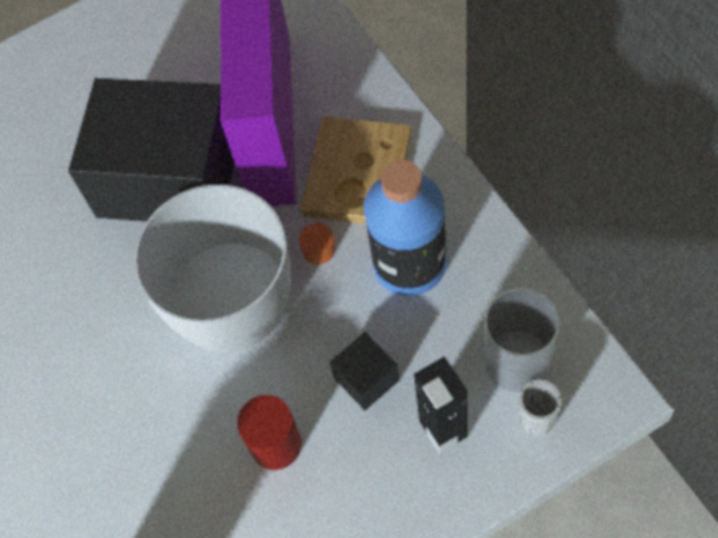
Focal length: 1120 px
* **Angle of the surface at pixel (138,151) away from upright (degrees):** 90
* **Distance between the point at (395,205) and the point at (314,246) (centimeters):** 13.1
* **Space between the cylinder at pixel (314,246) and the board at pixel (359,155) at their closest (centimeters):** 1.5
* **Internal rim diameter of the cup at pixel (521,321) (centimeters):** 5.1
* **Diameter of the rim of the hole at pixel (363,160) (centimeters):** 1.9
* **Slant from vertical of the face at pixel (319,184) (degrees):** 90
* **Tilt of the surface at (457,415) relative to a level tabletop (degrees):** 90
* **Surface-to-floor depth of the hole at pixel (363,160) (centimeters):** 0.6
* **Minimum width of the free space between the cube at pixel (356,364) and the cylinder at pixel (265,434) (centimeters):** 4.9
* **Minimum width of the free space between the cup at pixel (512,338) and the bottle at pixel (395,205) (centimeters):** 6.7
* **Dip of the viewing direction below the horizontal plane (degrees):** 63
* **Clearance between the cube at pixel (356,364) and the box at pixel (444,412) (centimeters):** 3.6
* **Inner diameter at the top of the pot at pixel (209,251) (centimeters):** 11.8
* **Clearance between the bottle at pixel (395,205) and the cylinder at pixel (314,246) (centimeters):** 3.4
